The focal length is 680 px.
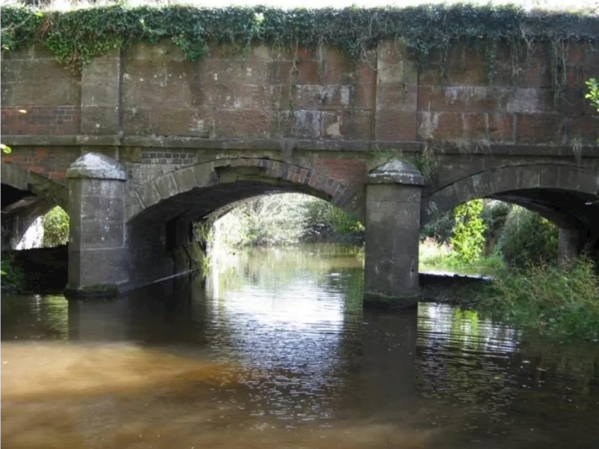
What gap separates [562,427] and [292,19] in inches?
300

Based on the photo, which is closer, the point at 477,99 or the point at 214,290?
the point at 477,99

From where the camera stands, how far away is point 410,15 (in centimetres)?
1039

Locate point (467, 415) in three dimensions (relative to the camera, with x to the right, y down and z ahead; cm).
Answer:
(128, 145, 513)

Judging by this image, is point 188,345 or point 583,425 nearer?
point 583,425

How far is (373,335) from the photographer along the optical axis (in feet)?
26.9

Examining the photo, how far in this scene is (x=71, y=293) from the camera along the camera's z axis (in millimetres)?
10438

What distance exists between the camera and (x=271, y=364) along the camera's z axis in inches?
262

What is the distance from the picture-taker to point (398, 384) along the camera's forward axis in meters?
6.00

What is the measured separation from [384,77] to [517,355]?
501 cm

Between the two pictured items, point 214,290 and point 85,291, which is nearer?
point 85,291

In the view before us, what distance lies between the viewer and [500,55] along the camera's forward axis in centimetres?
1047

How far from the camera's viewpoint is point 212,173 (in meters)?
10.7

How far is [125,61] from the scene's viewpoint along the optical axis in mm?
10812

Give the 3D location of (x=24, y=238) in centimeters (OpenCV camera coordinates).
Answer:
(-662, 34, 1627)

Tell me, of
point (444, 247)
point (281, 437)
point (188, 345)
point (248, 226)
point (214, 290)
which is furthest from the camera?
point (248, 226)

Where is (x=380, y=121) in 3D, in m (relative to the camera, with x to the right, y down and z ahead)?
(1.26, -1.59, 10.48)

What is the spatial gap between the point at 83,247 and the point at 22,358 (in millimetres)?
3956

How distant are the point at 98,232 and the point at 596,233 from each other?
965 cm

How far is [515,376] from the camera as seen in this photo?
20.8ft

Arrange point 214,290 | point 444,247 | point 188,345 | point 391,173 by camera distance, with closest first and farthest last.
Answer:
point 188,345 → point 391,173 → point 214,290 → point 444,247

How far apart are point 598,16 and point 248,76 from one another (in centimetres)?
549

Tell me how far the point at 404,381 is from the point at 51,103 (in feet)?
25.4
